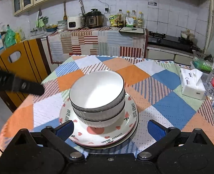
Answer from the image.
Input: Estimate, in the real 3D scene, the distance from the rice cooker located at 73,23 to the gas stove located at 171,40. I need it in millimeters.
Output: Approximately 1326 mm.
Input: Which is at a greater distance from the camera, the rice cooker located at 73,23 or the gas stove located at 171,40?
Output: The rice cooker.
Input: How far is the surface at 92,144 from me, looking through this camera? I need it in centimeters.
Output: Approximately 22.6 cm.
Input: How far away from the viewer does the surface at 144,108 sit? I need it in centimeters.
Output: Approximately 35.5 cm.
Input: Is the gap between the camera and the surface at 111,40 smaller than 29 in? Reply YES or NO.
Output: NO.
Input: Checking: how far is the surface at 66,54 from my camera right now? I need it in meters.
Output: Approximately 1.604 m.
